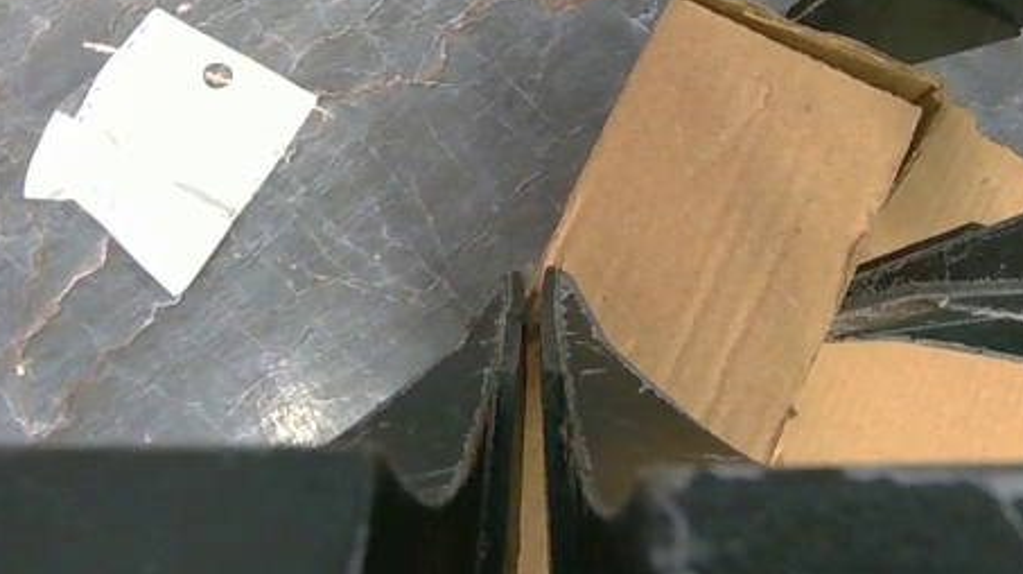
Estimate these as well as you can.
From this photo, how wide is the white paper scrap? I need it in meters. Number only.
0.051
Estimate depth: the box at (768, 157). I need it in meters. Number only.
0.157
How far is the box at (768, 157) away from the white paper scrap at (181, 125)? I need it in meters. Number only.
0.157
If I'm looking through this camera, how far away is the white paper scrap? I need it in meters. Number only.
0.235
